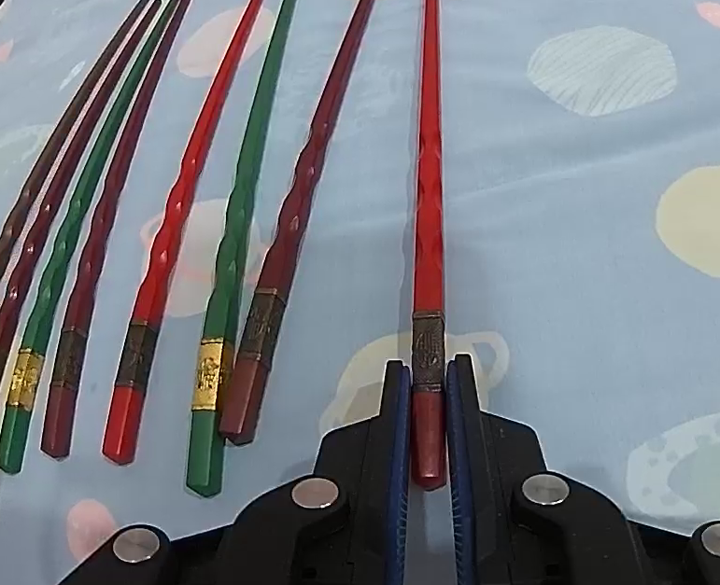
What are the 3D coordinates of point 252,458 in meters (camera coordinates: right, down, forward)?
(-0.026, 0.040, 0.134)

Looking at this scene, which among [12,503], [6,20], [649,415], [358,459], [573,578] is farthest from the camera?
[6,20]

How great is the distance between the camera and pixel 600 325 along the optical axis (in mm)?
126

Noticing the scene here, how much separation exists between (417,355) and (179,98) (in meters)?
0.15

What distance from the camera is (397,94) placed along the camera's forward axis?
0.18m

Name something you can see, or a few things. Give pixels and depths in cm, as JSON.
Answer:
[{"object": "blue tablecloth", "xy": [614, 190], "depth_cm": 14.1}, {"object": "bright red chopstick", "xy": [427, 132], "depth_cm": 16.7}]

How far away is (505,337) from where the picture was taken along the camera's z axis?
13.2cm

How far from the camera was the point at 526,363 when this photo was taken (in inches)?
4.99

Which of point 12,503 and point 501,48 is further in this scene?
point 501,48

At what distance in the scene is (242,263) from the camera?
162 mm

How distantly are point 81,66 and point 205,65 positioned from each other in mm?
93

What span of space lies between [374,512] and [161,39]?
0.799 ft

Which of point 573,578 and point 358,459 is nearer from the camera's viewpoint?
point 573,578

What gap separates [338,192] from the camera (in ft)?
0.55

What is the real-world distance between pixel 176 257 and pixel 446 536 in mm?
112

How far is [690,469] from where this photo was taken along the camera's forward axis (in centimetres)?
10.3

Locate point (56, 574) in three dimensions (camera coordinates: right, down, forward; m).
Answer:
(-0.086, 0.079, 0.131)

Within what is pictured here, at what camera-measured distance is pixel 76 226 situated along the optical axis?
0.635 feet
